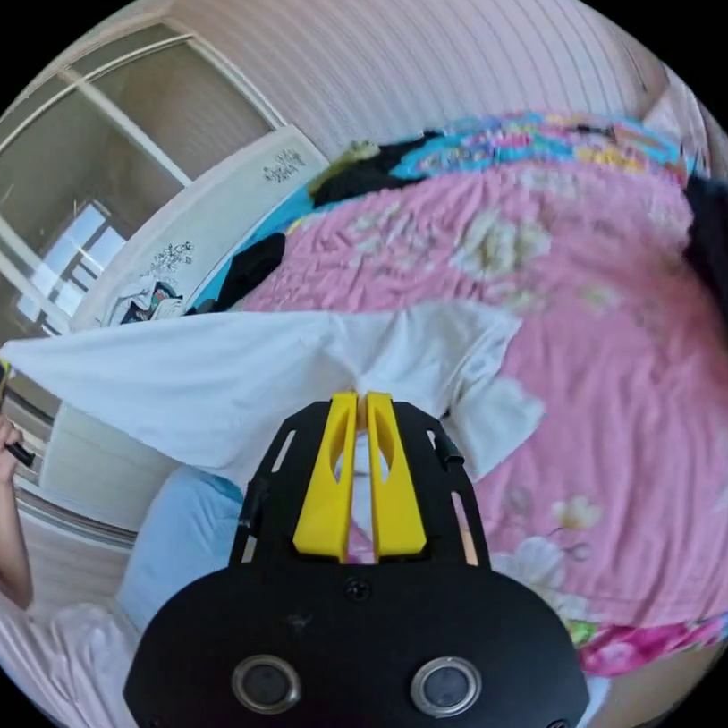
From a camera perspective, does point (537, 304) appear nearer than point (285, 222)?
Yes

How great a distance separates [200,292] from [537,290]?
162.9cm

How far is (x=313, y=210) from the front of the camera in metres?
1.19

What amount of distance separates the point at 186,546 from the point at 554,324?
2.602 ft

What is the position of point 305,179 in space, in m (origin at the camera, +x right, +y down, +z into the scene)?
(-0.459, -1.511, 1.750)

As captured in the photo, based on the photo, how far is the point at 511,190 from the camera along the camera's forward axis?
20.23 inches

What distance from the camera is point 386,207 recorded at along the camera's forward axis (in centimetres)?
74.1

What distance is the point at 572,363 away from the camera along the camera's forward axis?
0.26 metres

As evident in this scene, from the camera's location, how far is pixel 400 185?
0.84m

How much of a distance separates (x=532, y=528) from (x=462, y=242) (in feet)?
1.67

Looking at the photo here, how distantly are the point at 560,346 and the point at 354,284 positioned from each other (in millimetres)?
432

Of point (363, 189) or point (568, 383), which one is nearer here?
point (568, 383)

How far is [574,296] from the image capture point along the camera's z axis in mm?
307

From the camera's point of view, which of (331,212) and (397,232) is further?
(331,212)

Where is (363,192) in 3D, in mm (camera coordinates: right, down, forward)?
(1, -750, 983)

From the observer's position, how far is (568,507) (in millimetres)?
185

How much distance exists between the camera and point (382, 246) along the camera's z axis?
61.0cm

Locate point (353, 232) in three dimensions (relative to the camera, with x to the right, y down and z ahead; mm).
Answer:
(-30, -408, 734)

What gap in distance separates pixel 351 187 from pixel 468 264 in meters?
0.94

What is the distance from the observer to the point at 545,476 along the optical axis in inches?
8.41

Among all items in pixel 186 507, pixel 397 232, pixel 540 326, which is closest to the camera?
pixel 540 326

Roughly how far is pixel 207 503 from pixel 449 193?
1035 millimetres

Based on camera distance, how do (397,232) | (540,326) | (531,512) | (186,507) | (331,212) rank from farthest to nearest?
(331,212) → (397,232) → (186,507) → (540,326) → (531,512)
